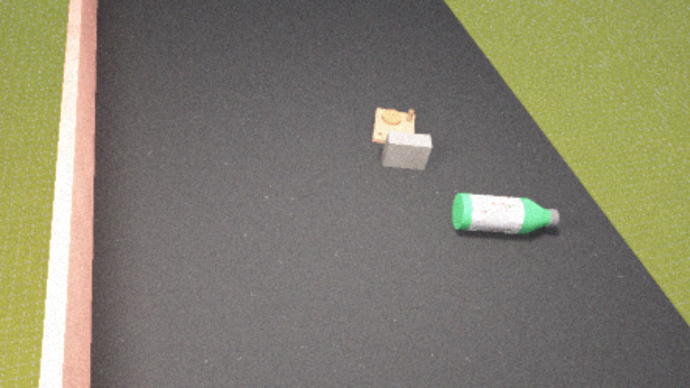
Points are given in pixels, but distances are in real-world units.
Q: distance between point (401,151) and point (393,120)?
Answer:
About 10.9 cm.
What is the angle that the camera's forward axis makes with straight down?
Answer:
About 41°.
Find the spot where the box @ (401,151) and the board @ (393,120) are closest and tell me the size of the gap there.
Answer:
About 2.3 cm.
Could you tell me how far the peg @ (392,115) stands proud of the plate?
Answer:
About 0.8 cm.
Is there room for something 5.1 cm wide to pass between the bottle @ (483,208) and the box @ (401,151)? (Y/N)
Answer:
Y.
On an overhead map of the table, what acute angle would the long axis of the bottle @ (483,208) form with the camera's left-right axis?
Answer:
About 1°.
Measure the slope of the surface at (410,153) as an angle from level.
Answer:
About 89°.
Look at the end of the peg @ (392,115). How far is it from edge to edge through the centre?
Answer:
About 3.7 cm.
